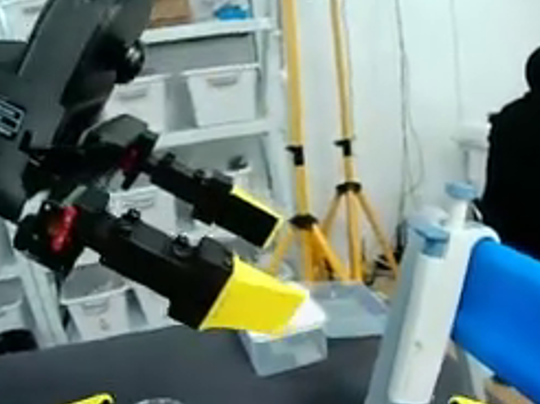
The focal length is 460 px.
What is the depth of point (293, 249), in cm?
200.5
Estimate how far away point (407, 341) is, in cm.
27.7
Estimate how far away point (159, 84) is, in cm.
166.9
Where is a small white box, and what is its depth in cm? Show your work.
Position in the image: (222, 91)
Edge pixels: (191, 99), (254, 92)
Size in pixels = √((254 − 191)² + (99 − 92)²) = 63 px
Actual size ≈ 25.3 cm
Depth = focal length × actual size / size in pixels = 460 × 25.3 / 63 = 184.7 cm
